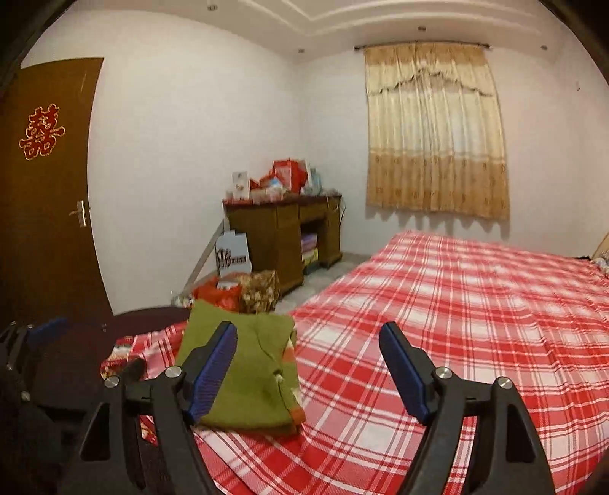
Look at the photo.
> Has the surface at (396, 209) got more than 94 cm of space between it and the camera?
Yes
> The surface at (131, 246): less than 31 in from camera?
No
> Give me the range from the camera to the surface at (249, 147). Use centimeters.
~193.0 cm
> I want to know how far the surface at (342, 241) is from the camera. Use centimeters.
~258.0 cm
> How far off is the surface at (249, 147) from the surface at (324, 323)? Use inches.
~77.0 in
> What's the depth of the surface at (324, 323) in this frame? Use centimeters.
~46.3 cm
